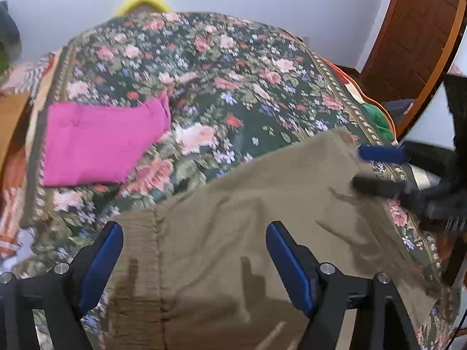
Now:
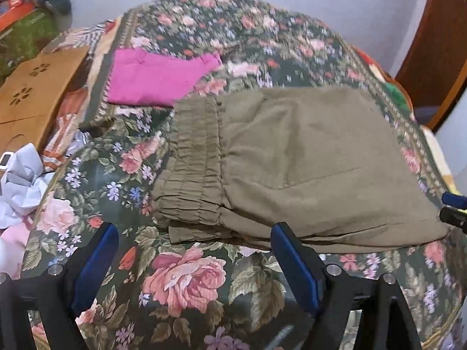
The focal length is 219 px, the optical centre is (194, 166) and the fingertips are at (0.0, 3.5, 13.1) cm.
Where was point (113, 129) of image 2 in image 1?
[54, 230]
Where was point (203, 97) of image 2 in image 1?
[141, 207]
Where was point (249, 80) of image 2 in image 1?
[203, 158]
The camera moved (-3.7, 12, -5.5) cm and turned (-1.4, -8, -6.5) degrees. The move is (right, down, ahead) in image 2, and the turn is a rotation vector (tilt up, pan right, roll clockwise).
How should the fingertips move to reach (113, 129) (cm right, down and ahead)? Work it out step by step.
In image 1: (54, 230)
Lens distortion: too large to triangulate
Depth by eye ≈ 32.6 cm
Right of the camera ≈ -12.8 cm
Down from the camera ≈ -6.0 cm
Offset = (right, down, depth) - fingertips = (-12.8, -6.0, 32.6) - (0.0, 3.5, 13.1) = (-12.8, -9.5, 19.5) cm
Between the fingers? no
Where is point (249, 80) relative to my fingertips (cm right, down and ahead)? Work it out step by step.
In image 1: (203, 158)
Lens distortion: too large to triangulate
Depth by eye ≈ 31.0 cm
Right of the camera ≈ 8.4 cm
Down from the camera ≈ -13.2 cm
Offset = (right, down, depth) - fingertips = (8.4, -13.2, 31.0) - (0.0, 3.5, 13.1) = (8.4, -16.7, 17.9) cm
Between the fingers? no
